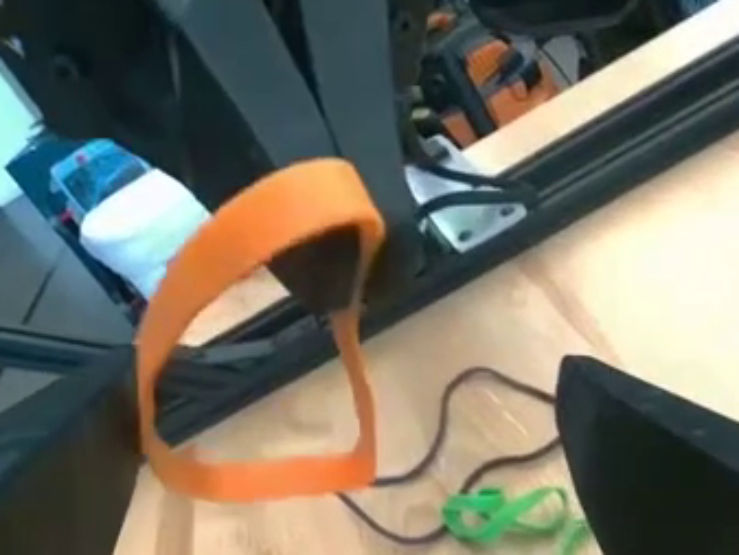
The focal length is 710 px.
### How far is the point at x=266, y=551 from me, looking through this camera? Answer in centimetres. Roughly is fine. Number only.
36

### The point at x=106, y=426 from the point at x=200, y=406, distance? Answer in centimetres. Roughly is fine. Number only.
39

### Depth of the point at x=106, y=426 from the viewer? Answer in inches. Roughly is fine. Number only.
3

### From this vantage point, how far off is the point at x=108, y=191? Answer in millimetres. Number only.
2383

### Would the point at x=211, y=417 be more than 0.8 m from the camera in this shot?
no

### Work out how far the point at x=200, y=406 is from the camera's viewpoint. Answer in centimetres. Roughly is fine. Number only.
46

